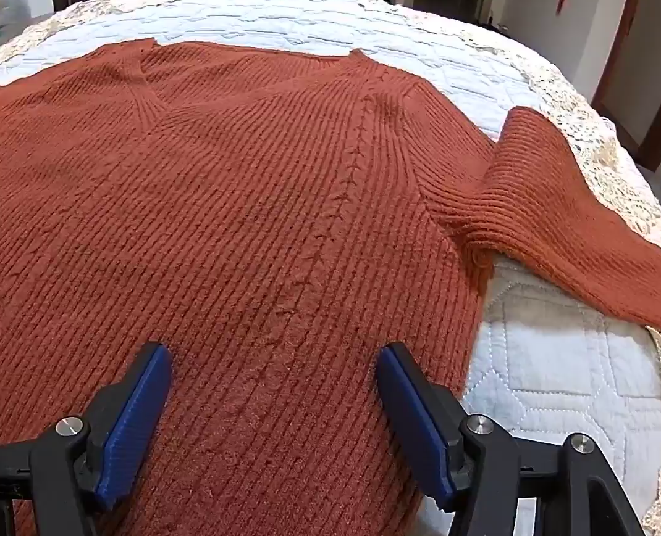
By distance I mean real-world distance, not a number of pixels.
distance from pixel x=597, y=254 to pixel x=109, y=519 is roughly 22.0 centimeters
distance from pixel x=137, y=511 to pixel x=385, y=195 is roughly 15.0 centimeters
distance from pixel x=318, y=88 to pixel x=563, y=85 is roughly 32.1 centimeters
